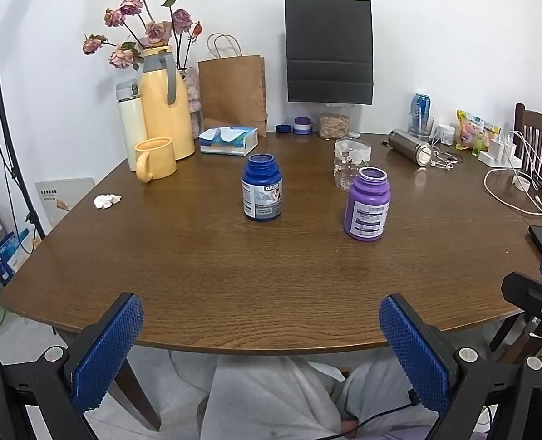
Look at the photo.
the cup at (155, 159) camera depth: 573 millimetres
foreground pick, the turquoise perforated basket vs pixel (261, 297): Can't see any turquoise perforated basket
yellow thermos pixel: (165, 107)
